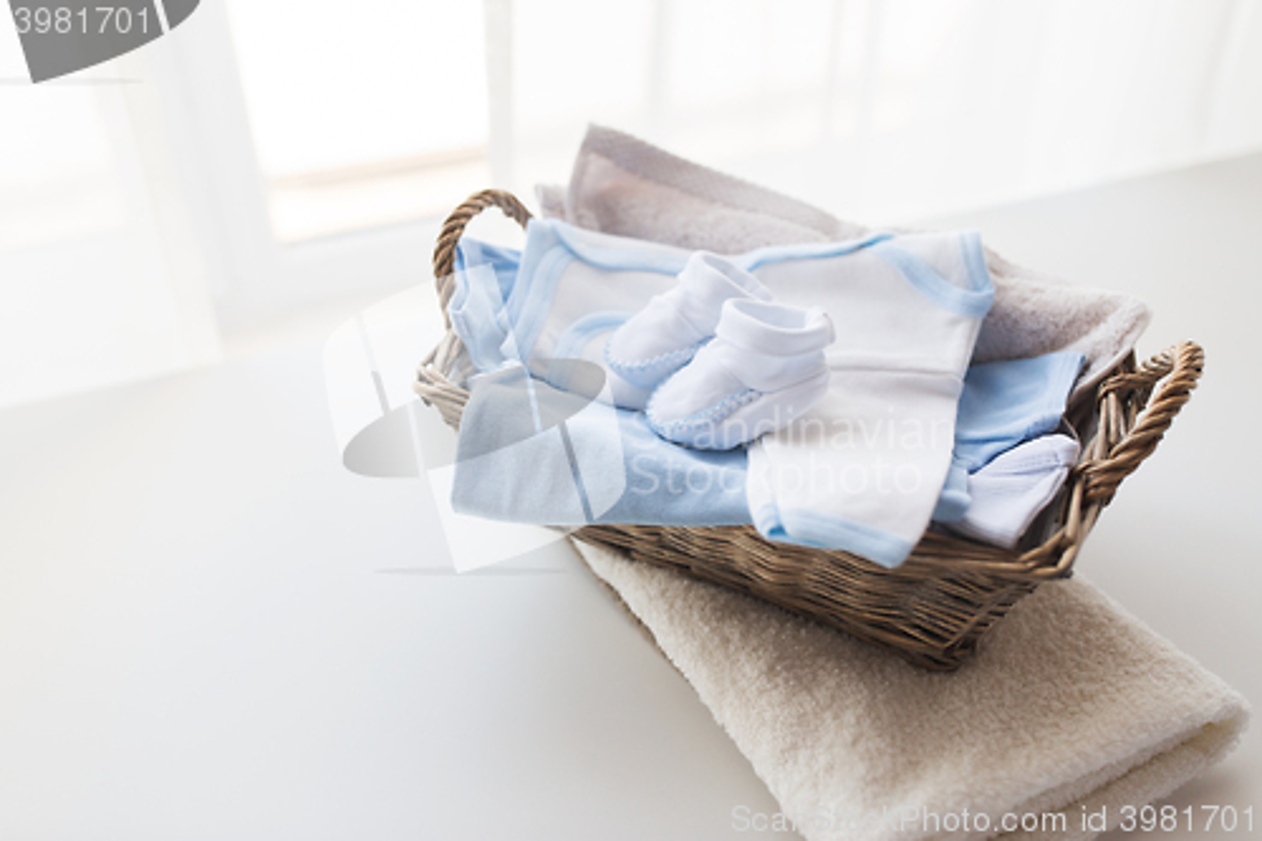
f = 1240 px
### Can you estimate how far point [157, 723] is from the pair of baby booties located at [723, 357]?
Around 337 millimeters, point to point.

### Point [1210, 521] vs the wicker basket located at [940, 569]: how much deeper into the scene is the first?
About 192 millimeters.

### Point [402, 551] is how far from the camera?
I'd estimate 716 millimeters.

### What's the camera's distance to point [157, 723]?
The depth is 618 millimeters.

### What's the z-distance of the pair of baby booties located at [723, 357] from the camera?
Maybe 628 millimeters.

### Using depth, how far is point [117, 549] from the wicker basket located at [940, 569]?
It's about 471 millimeters.

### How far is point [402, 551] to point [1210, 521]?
Estimated: 474 millimeters.

